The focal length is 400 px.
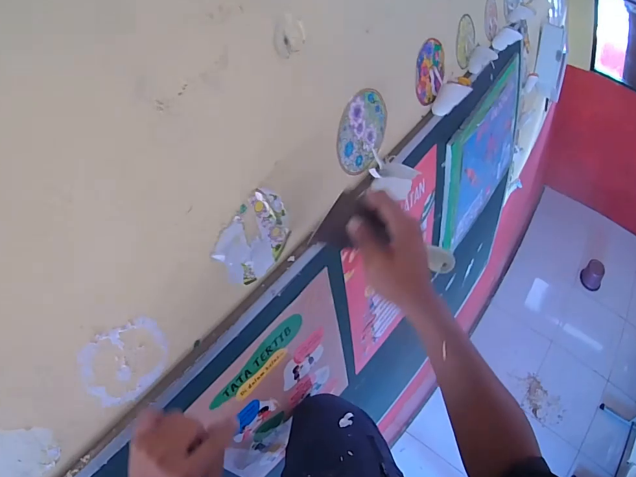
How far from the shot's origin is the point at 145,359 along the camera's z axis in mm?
362

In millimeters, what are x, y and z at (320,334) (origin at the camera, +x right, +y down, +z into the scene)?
(6, 152, 622)

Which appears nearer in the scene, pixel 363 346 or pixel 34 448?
pixel 34 448

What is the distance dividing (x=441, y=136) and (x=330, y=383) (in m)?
0.523

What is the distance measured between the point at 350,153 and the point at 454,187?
0.427 metres

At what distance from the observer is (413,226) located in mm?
394

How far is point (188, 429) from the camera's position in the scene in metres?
0.305

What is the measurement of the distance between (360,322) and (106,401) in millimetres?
514

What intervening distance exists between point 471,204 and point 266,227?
73.8 cm

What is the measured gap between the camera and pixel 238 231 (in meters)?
0.398

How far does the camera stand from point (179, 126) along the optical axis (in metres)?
0.296

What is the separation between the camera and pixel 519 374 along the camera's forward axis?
2411mm

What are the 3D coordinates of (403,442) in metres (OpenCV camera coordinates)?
(0.603, 1.242, 2.243)

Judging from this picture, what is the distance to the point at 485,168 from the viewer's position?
991mm

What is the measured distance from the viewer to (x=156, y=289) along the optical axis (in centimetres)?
34.0

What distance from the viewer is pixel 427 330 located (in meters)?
0.377

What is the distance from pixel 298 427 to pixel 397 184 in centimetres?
43.8

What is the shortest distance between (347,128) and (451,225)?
0.546 m

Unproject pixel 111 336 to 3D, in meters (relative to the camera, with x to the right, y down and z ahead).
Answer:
(-0.185, 0.088, 0.318)
